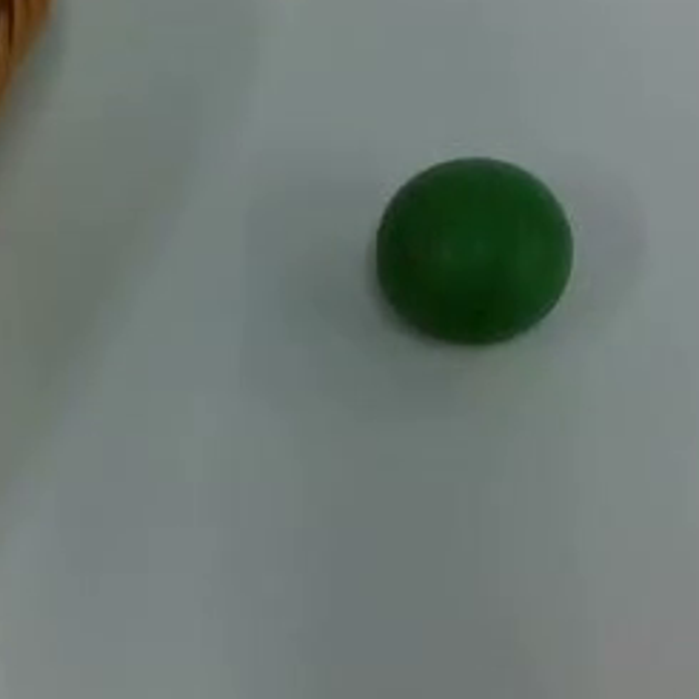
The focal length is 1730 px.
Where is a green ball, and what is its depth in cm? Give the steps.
Pixel: (475, 255)
Endpoints: (372, 252), (572, 252)
Apparent span = 572 − 372 = 200 px
True span ≈ 4.4 cm
Depth = focal length × true span / apparent span = 1730 × 4.4 / 200 = 38.1 cm
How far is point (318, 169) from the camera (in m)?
0.428
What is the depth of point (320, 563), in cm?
39.1
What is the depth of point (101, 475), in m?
0.401
